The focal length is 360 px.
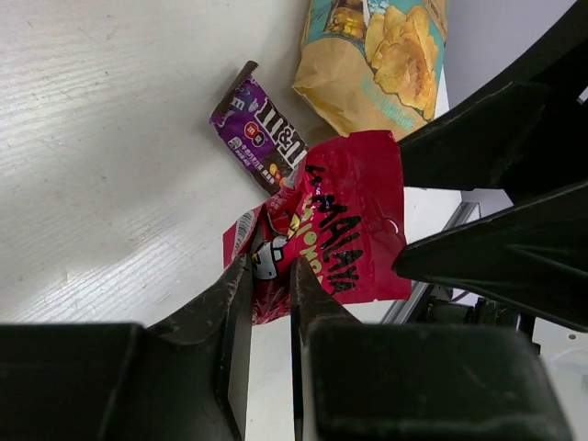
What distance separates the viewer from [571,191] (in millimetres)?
105

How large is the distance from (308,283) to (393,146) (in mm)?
53

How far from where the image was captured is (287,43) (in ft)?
0.982

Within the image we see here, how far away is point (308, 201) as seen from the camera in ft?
0.418

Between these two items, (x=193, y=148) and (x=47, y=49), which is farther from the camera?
(x=193, y=148)

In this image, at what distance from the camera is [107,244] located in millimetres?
202

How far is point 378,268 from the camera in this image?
0.453 ft

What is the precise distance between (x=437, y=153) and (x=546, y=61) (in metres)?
0.048

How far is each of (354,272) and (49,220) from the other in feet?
0.501

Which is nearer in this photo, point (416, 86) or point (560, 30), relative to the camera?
point (560, 30)

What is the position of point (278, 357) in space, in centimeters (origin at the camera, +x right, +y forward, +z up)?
(-0.7, 31.2, -11.6)

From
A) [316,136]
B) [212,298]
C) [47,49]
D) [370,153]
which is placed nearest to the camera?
[212,298]

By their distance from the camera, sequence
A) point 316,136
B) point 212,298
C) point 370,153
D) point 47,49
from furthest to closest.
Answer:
point 316,136, point 47,49, point 370,153, point 212,298

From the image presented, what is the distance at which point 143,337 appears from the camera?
1.60 inches

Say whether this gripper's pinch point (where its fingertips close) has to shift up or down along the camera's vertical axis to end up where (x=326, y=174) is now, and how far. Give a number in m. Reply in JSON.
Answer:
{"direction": "up", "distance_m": 0.034}

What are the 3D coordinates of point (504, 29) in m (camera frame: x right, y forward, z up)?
(0.323, 0.529, 0.288)

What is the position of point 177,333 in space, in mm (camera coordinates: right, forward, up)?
(-21, 69, -21)

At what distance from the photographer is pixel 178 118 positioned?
23.0 centimetres

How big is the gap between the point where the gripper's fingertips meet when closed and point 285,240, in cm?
2.3

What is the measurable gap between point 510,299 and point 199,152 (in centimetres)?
19.6

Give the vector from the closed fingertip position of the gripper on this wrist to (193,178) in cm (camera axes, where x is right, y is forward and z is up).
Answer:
(-5.7, 9.1, 4.7)

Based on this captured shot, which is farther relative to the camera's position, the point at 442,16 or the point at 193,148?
the point at 442,16

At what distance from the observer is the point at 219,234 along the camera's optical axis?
0.259 m

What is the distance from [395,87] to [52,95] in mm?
268

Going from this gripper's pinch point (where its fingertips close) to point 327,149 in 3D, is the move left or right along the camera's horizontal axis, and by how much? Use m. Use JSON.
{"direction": "right", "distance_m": 0.019}

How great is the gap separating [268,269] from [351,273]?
0.033 m

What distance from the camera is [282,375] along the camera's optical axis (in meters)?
0.317
